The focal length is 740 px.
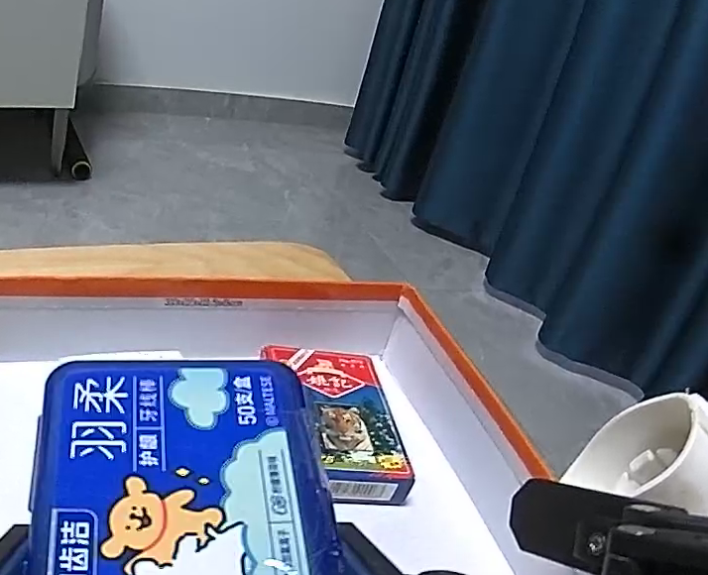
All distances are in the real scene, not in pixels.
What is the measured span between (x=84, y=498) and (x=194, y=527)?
0.020 metres

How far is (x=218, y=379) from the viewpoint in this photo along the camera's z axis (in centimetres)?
15.1

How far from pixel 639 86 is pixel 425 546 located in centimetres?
104.2

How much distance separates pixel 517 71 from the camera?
1385mm

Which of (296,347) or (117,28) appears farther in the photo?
(117,28)

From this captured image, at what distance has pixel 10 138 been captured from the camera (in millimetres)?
1400

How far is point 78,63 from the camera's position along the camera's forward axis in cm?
111.7

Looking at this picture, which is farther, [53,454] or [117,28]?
[117,28]

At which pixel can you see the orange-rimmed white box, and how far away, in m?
[466,375], 0.364 m

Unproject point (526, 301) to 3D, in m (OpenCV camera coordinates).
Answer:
(0.334, 0.022, 1.405)

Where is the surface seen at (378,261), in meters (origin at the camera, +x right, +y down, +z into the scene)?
(0.046, -0.050, 1.395)

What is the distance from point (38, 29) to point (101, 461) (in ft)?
3.657

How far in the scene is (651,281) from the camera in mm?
1177

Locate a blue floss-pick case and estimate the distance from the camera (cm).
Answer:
(182, 549), 11.4 cm

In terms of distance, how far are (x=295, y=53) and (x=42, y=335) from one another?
5.174 ft

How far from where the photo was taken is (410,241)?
4.963 ft

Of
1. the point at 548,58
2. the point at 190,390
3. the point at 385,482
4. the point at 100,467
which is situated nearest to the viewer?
the point at 100,467

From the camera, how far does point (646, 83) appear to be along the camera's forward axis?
1.121 meters

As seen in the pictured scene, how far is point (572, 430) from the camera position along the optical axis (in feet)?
3.661
